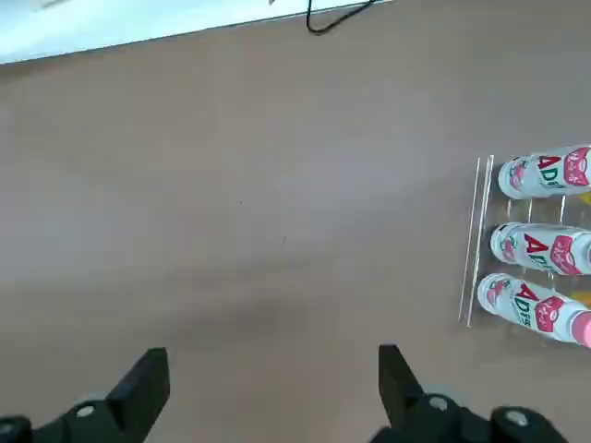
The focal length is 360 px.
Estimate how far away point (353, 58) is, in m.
0.611
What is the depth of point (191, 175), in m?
0.620
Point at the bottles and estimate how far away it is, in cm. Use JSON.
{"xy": [545, 248], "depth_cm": 49.1}
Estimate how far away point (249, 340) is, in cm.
62.4
